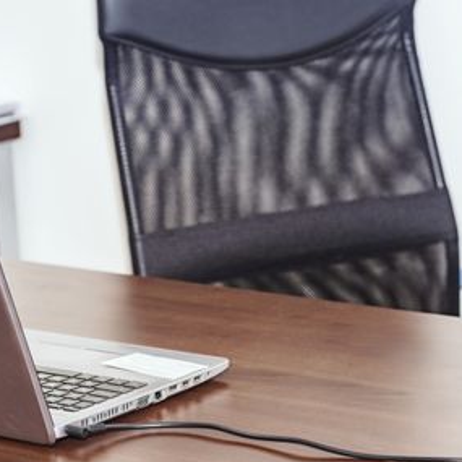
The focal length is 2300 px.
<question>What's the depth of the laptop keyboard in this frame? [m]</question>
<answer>2.20 metres.</answer>
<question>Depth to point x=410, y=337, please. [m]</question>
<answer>2.39 metres.</answer>
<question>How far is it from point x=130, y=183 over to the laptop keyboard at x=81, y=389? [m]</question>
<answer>0.69 metres.</answer>
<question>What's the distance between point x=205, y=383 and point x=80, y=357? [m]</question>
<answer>0.14 metres.</answer>
